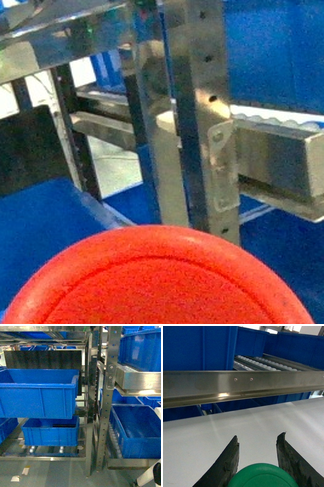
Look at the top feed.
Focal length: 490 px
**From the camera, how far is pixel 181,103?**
approx. 631 mm

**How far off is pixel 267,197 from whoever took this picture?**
approx. 640 mm

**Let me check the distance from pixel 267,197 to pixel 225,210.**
approx. 69 mm

